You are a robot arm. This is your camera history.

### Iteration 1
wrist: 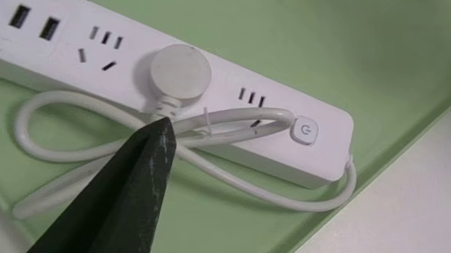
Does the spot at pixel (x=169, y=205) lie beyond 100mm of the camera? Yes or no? yes
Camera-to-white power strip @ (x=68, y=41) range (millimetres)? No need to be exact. 259mm
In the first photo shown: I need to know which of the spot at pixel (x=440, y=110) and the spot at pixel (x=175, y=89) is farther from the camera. the spot at pixel (x=440, y=110)

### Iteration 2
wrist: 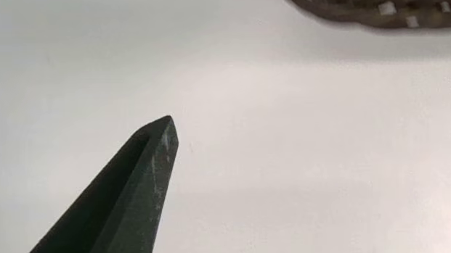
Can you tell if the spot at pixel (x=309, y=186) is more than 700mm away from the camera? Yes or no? no
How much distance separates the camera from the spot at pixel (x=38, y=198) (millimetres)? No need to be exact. 323mm
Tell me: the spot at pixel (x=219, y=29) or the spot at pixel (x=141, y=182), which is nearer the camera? the spot at pixel (x=141, y=182)
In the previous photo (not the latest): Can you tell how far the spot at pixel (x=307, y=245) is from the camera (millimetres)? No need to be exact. 297mm
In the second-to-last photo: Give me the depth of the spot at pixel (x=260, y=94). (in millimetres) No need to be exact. 280mm
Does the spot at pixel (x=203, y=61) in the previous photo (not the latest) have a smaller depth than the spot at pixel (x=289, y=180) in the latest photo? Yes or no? yes
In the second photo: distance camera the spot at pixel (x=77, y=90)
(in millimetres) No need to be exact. 315mm
